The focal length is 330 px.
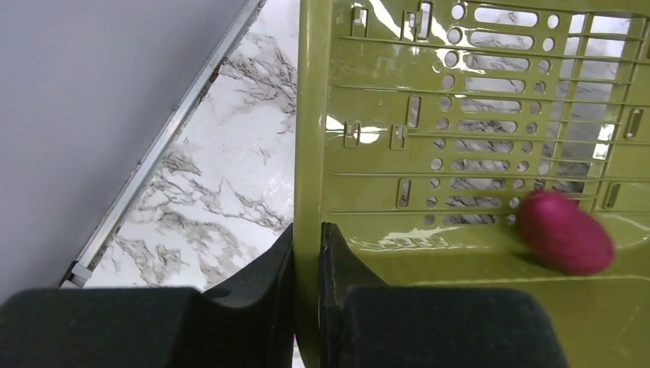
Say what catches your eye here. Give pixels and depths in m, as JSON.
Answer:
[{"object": "bin", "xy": [461, 115], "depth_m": 0.229}, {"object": "marble table", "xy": [222, 153], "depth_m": 0.333}]

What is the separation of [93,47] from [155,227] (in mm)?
161

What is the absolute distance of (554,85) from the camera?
9.25 inches

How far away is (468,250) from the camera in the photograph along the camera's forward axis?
26.0cm

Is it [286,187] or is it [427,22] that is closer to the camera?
[427,22]

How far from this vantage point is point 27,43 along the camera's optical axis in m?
0.207

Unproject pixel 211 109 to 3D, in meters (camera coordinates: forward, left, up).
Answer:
(0.340, 0.120, 0.081)

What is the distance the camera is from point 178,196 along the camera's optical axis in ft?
1.065

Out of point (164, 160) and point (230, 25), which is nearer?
point (164, 160)

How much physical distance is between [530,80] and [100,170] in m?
0.374

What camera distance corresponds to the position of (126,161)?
33.3cm

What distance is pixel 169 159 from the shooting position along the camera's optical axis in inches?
13.01

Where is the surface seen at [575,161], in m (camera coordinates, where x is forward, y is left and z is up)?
(0.253, -0.190, 0.021)

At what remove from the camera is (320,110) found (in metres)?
0.108

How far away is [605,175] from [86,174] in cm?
44.3

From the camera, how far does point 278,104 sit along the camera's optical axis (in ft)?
1.123

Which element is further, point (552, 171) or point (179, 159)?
point (179, 159)

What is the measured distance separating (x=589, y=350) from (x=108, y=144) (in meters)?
0.404
